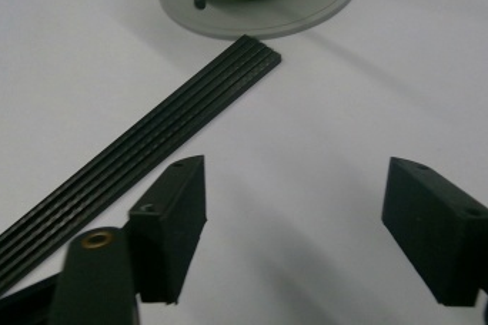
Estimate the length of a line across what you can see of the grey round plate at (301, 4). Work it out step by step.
Physical size ≈ 12.5 cm
Opposite edges: (164, 10), (338, 10)
Size in the image = 338 − 164 = 174 px
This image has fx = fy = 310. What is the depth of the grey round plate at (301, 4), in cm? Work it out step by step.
Depth = focal length × physical size / size in the image = 310 × 12.5 / 174 = 22.3 cm
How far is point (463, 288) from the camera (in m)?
0.068
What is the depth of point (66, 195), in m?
0.156
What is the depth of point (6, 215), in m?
0.156
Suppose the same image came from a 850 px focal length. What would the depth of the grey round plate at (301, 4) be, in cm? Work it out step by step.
Depth = focal length × physical size / size in the image = 850 × 12.5 / 174 = 61.1 cm
